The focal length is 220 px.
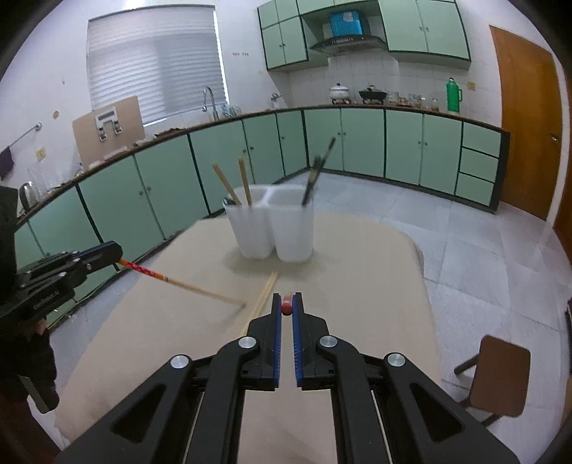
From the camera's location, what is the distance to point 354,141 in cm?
202.4

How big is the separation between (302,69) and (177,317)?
320.6cm

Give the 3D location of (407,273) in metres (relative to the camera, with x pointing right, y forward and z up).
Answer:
(0.214, 0.342, -0.055)

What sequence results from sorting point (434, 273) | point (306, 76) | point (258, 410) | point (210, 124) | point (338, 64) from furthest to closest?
1. point (306, 76)
2. point (338, 64)
3. point (210, 124)
4. point (434, 273)
5. point (258, 410)

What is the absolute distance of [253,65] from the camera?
2.06m

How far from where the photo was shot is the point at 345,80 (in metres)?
2.11

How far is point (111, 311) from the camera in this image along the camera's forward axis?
3.317 feet

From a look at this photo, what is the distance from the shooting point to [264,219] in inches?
14.51

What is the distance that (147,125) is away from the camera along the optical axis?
1.51m

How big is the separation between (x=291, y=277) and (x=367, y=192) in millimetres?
1769

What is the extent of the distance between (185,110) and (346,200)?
1.80 m

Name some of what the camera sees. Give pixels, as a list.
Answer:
- blinded window (154, 57)

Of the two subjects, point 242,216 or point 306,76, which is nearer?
point 242,216

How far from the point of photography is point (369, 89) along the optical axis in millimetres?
1704

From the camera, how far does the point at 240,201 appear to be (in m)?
0.40

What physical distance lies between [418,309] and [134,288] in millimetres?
553

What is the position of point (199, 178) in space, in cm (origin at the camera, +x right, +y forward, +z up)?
(-67.3, 157.8, 50.4)

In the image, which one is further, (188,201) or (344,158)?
(344,158)
